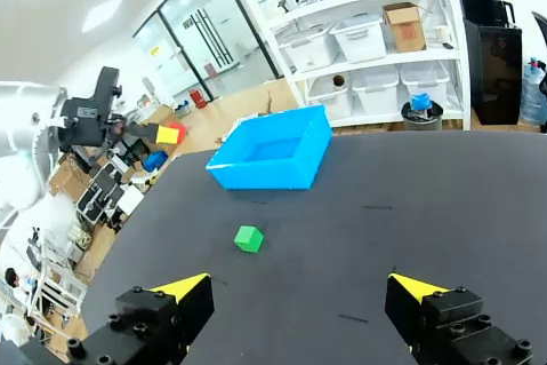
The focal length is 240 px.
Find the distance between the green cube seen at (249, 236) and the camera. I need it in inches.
About 14.0in

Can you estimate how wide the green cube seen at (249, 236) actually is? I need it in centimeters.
About 4.5cm

